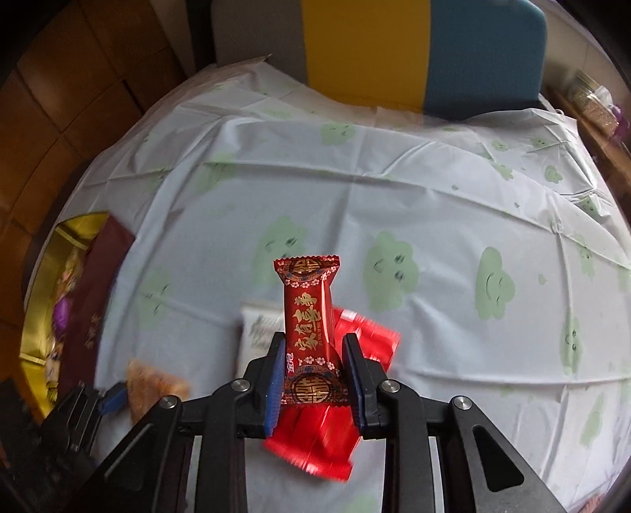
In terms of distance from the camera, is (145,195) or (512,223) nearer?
(512,223)

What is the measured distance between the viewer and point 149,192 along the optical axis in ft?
0.88

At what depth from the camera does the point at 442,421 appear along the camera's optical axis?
61 millimetres

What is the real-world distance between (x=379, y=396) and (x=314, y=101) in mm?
695

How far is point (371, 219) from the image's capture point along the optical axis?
20.5cm

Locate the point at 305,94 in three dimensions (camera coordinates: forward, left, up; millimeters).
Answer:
(543, 24, 508)

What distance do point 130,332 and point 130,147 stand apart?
16.66 inches

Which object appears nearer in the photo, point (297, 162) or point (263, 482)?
point (263, 482)

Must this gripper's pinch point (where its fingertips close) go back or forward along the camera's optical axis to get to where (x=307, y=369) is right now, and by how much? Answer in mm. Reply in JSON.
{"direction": "back", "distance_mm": 26}

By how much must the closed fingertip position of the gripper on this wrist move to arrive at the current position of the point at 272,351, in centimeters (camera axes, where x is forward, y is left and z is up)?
(-3.0, 1.9, 0.4)

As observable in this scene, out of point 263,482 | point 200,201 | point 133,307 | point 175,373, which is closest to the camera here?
point 263,482

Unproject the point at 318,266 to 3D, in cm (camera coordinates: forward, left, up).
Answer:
(11.7, -0.2, 0.4)

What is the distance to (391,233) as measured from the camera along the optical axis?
7.79 inches

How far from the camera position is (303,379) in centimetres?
10.3

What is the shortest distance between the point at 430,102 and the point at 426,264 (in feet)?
2.20

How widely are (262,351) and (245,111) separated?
0.41 metres

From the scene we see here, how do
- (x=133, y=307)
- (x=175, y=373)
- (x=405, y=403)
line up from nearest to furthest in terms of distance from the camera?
(x=405, y=403), (x=175, y=373), (x=133, y=307)

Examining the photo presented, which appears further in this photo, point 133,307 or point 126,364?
point 133,307

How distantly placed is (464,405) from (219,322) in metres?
0.18

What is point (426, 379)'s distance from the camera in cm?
15.0

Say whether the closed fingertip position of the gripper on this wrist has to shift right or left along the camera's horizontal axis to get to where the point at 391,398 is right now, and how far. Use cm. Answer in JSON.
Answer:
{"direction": "right", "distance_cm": 2.4}

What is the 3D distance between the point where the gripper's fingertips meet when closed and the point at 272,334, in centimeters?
4.9

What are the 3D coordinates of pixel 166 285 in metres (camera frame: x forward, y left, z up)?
(0.204, 0.143, -0.010)

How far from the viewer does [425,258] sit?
18.6 cm

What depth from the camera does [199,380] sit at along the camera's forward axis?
0.17 meters

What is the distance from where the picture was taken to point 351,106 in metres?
0.58

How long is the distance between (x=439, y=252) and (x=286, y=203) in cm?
14.6
